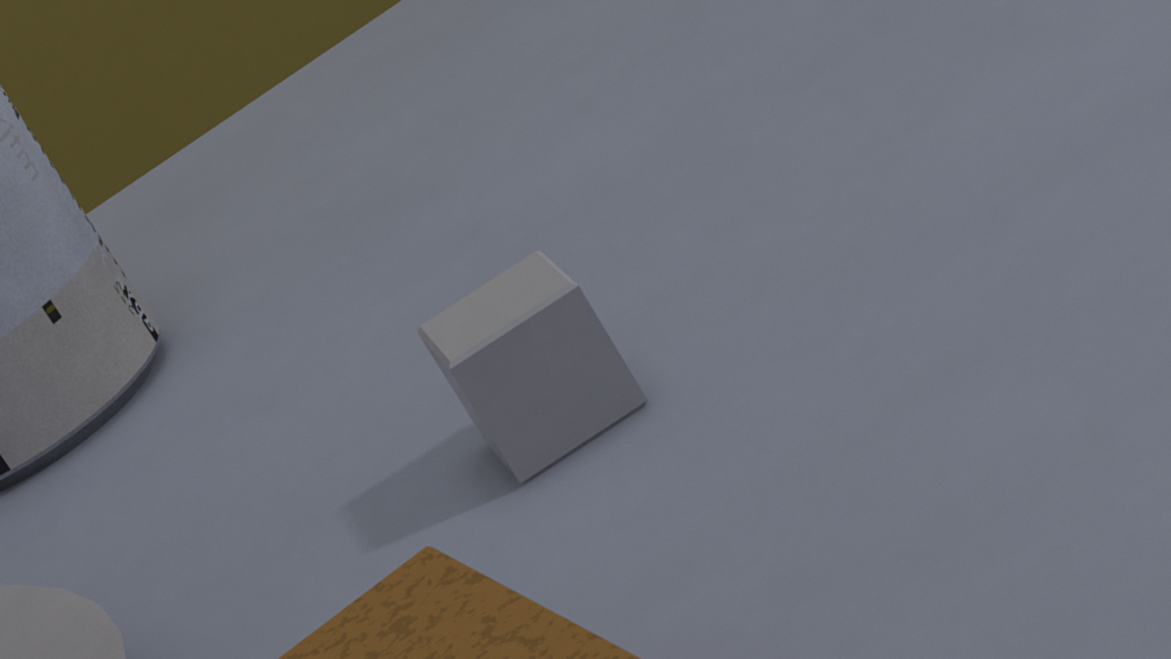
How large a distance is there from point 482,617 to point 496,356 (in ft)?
0.427

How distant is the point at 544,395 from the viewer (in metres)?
0.630

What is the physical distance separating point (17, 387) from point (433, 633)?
0.964 feet

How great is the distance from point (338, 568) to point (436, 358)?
0.044m

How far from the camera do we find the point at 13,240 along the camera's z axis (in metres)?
0.774

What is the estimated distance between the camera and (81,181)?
3.811 ft

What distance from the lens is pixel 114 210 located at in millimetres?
947

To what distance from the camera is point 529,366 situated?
2.059 feet

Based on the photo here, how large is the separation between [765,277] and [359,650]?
6.75 inches

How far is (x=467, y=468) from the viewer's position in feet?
2.150

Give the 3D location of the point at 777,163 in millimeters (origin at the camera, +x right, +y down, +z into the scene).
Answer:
(40, -34, 710)

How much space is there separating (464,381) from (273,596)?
2.40 inches

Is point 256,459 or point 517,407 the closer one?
point 517,407

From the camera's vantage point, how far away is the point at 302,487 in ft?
2.270

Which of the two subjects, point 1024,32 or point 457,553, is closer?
point 457,553

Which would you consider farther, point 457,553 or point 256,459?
point 256,459

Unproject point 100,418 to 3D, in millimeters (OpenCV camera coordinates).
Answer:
(-112, 21, 788)

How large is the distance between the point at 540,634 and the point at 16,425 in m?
0.318

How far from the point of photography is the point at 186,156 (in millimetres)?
958

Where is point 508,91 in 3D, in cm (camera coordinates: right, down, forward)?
(-1.9, -5.9, 85.1)

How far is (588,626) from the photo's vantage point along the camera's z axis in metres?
0.569
